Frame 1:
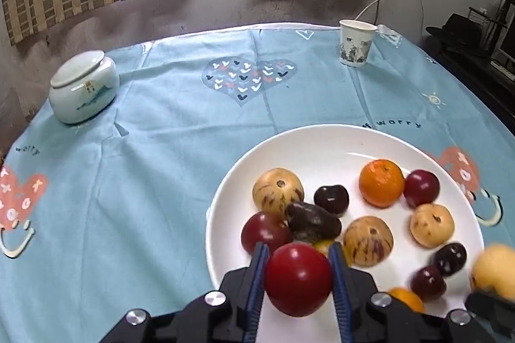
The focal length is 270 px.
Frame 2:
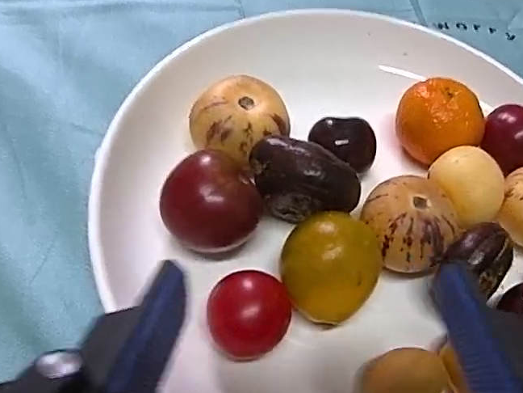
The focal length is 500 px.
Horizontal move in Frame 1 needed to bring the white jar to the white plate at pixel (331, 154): right.
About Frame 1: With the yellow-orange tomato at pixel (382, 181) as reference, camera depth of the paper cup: farther.
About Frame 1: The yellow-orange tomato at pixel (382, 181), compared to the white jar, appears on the right side in the image.
